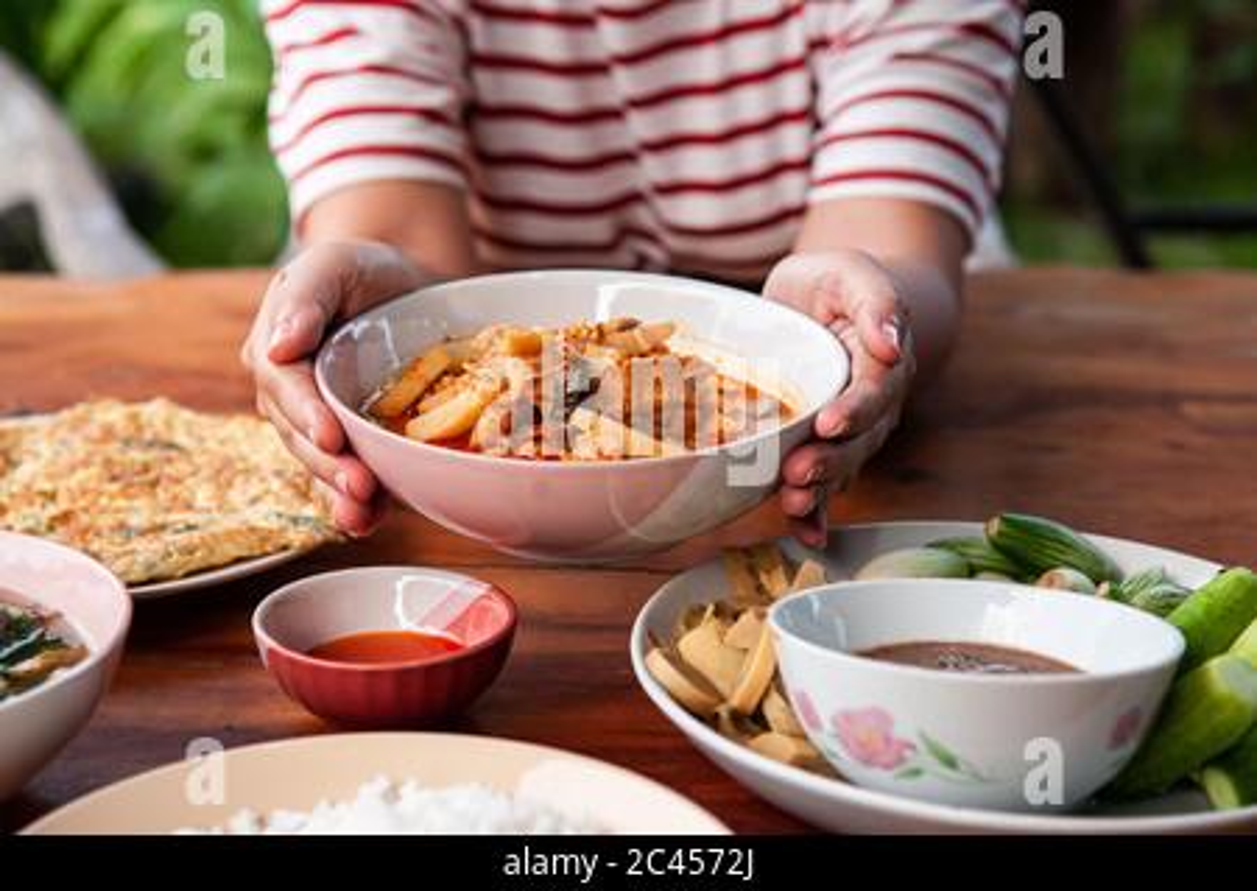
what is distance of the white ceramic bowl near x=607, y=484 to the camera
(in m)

1.005 m

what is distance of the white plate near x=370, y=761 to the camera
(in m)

0.917 m

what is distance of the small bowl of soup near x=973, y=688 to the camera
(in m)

0.881 m

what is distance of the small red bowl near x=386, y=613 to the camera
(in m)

1.029 m

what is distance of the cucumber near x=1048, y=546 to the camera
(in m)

1.046 m

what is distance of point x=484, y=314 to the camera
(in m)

1.172 m

